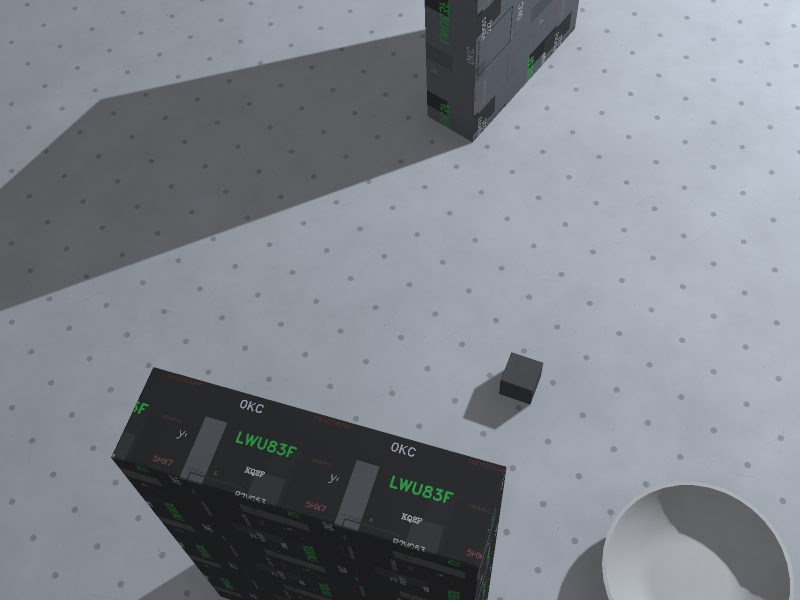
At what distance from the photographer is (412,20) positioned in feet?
3.649

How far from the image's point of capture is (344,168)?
40.25 inches

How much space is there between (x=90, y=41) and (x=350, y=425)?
719 mm

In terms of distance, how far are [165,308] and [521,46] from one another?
1.358 ft

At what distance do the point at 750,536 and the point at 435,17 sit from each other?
50.3cm

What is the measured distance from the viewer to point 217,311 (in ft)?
3.119

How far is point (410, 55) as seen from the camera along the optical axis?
3.572 feet

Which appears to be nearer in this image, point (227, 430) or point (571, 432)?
point (227, 430)

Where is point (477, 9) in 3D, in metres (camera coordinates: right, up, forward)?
(0.064, 0.241, 0.874)

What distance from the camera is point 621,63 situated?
1.073 m

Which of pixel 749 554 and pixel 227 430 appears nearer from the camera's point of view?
pixel 227 430

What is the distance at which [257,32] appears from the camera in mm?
1113

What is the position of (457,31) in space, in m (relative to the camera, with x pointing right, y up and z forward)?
(0.050, 0.233, 0.914)

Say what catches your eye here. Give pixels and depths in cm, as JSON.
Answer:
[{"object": "box", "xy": [308, 499], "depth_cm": 54.0}]

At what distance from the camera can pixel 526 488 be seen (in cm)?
85.9

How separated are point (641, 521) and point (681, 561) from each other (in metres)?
0.043

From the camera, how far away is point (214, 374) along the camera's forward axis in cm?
92.0

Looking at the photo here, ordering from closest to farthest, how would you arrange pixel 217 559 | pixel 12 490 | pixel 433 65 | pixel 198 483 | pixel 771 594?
pixel 198 483 → pixel 217 559 → pixel 771 594 → pixel 12 490 → pixel 433 65
